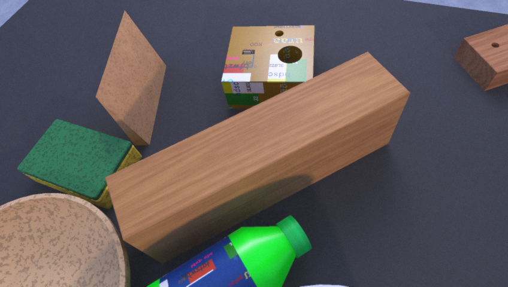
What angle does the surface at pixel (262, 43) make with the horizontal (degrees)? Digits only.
0

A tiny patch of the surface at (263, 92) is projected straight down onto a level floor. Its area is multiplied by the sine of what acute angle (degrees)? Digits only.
0

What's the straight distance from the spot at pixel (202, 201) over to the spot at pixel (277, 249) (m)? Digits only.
0.063

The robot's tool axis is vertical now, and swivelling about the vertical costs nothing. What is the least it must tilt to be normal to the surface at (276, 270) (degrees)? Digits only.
53

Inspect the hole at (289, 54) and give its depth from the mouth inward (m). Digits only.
0.021

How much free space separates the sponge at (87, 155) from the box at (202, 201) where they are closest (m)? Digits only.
0.034

